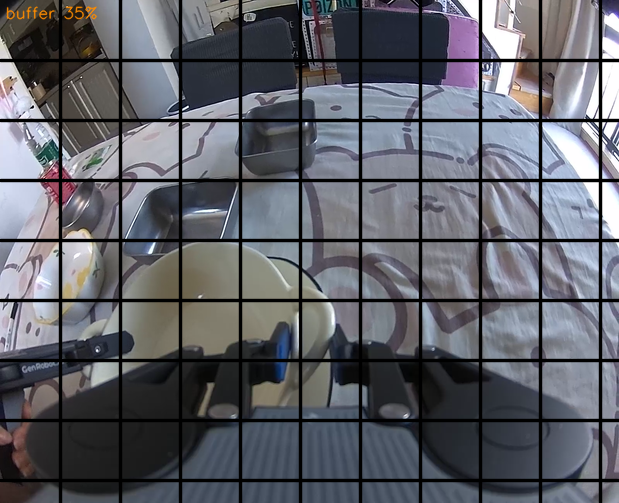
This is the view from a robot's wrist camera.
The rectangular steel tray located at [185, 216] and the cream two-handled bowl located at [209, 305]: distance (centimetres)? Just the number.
20

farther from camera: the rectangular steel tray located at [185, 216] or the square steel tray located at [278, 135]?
square steel tray

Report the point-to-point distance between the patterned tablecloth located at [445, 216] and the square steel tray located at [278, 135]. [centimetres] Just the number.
28

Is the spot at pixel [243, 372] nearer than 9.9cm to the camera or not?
Yes

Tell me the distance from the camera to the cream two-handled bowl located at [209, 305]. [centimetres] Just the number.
20

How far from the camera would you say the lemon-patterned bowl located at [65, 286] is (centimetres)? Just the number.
31

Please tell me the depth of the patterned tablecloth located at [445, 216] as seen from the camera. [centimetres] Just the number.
30

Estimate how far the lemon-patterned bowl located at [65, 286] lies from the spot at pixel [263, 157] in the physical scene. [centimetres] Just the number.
35

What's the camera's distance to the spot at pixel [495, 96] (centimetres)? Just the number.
44

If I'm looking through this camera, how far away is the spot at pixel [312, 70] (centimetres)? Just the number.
169

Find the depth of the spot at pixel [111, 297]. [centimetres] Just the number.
30

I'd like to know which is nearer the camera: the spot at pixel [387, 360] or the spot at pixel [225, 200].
spot at pixel [387, 360]

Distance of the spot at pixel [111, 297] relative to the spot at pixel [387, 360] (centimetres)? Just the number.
35

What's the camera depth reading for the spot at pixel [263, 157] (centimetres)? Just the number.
34

